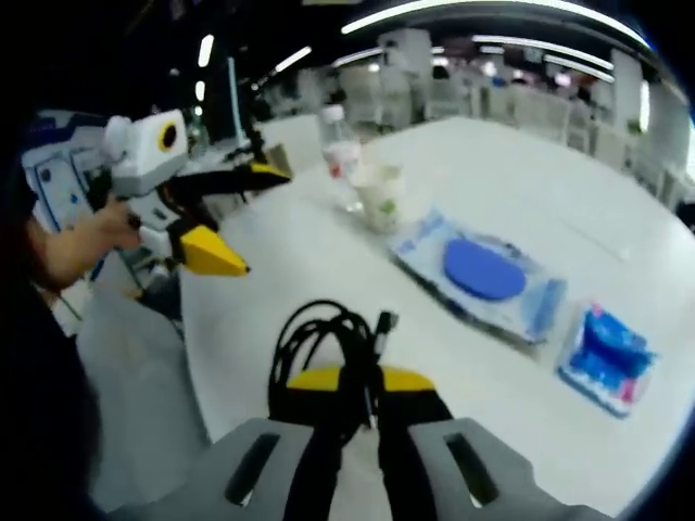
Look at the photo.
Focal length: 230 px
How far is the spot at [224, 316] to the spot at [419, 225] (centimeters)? 29.8 cm.
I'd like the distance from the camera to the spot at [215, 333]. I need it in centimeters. 26.2 cm.
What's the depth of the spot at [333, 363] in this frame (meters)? 0.212 m.
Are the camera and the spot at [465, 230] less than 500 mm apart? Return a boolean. True
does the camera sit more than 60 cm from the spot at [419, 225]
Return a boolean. False
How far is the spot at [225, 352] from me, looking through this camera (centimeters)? 24.0 cm.
